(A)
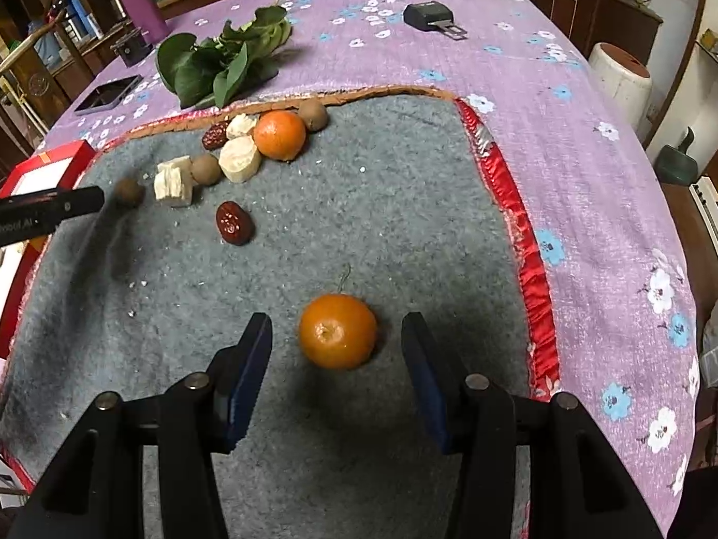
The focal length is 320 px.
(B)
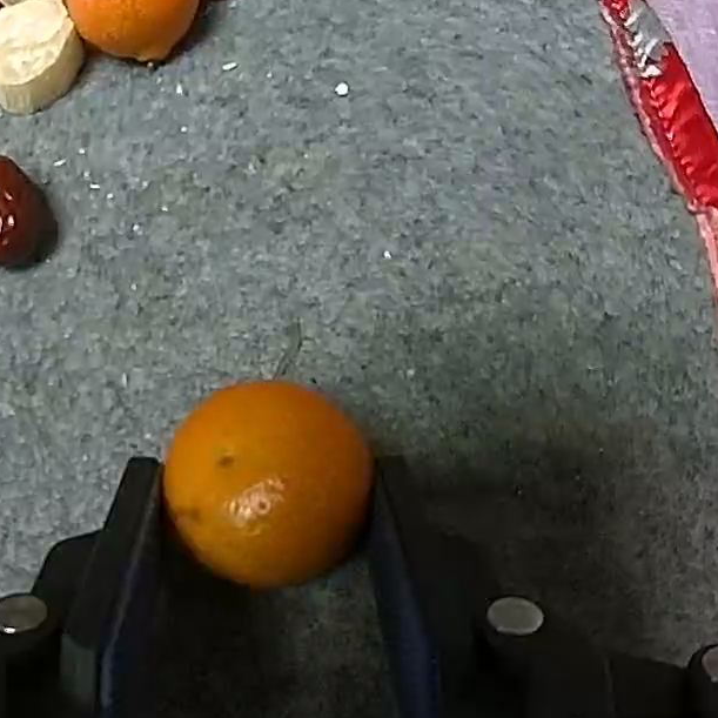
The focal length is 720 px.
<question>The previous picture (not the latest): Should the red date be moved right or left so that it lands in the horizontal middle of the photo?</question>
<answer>right</answer>
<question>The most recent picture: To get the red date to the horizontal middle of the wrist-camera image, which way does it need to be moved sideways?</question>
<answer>right</answer>
